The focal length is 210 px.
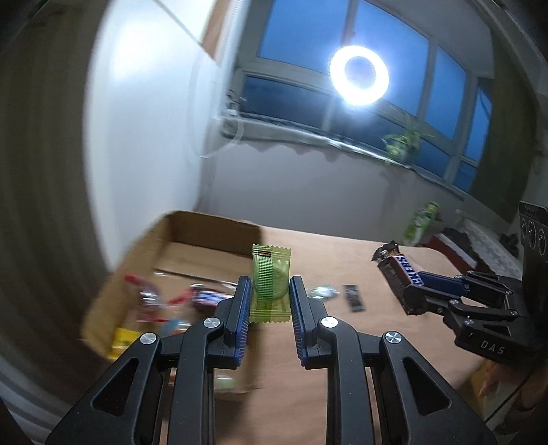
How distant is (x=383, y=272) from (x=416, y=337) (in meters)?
0.22

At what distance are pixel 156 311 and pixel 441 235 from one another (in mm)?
1234

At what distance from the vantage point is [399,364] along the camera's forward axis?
0.158 feet

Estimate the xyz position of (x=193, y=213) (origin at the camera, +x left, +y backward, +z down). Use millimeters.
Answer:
(130, -324, -15)

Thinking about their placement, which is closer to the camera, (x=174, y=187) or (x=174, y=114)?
(x=174, y=114)

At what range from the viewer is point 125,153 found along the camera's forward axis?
20.0 cm

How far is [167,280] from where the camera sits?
26.5 cm

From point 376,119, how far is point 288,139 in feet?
3.73

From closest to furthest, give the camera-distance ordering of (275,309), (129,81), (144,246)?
(275,309), (129,81), (144,246)

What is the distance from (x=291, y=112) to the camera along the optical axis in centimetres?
137.9

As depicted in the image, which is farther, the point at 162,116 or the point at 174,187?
the point at 174,187

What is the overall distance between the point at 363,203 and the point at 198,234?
798 millimetres

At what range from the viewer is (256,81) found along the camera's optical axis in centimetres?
124.0

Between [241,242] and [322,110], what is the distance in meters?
1.40

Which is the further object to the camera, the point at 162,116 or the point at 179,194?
the point at 179,194

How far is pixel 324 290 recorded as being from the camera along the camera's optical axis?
12.73 inches

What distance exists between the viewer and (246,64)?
113.9 centimetres

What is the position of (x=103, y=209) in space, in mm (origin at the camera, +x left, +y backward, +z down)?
(173, -164, -14)

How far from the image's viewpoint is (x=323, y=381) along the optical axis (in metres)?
0.18

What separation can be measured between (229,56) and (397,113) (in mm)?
1435

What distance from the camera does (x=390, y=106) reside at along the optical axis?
1356 millimetres

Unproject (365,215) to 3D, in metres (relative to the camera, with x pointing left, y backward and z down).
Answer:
(-0.440, -0.953, -0.033)

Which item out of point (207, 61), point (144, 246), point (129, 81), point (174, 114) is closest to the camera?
point (129, 81)
